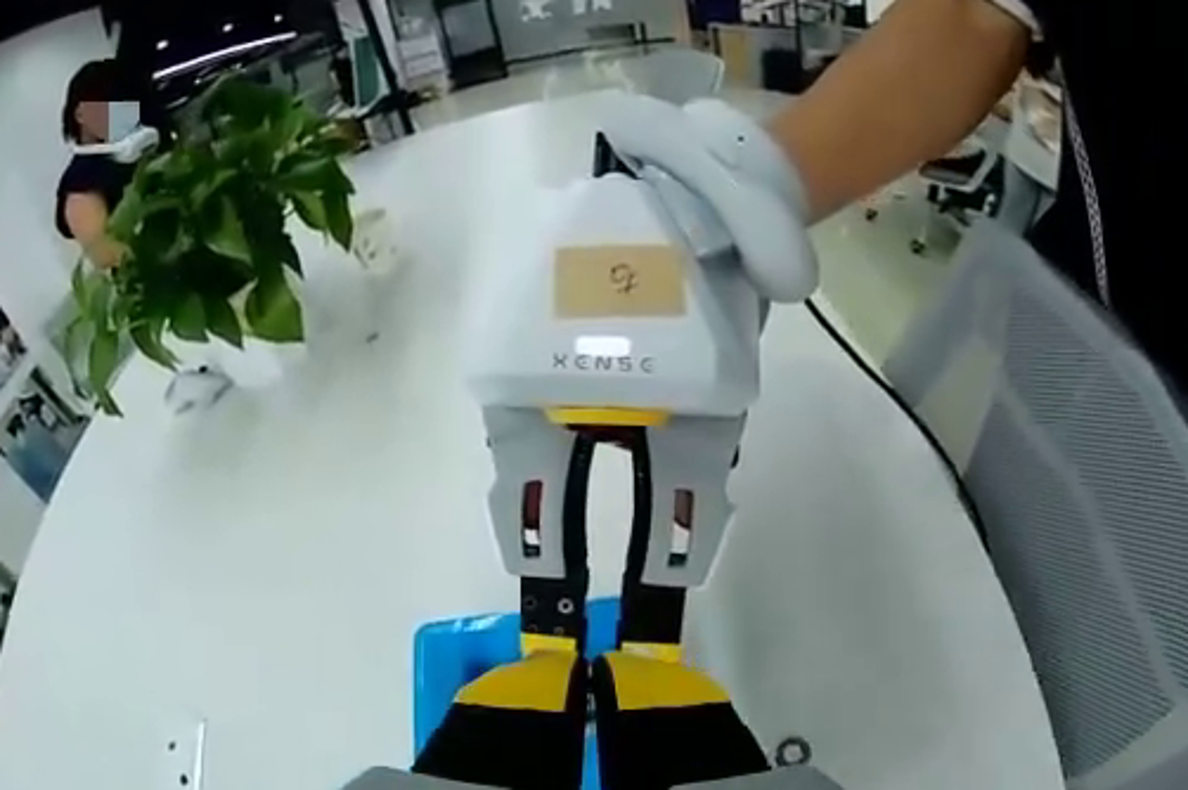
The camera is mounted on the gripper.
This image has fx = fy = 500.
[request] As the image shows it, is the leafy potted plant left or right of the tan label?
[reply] left
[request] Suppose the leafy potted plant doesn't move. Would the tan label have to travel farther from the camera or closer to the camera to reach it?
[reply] farther
